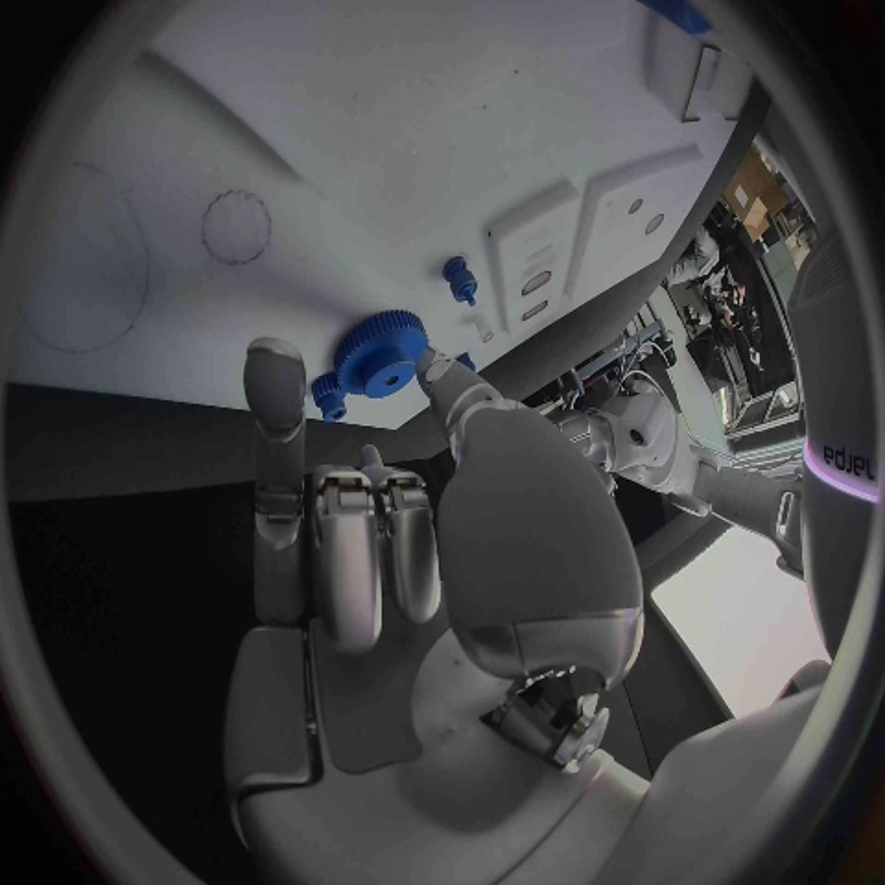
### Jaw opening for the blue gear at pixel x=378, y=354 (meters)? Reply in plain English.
The width across the blue gear at pixel x=378, y=354 works out to 0.056 m.

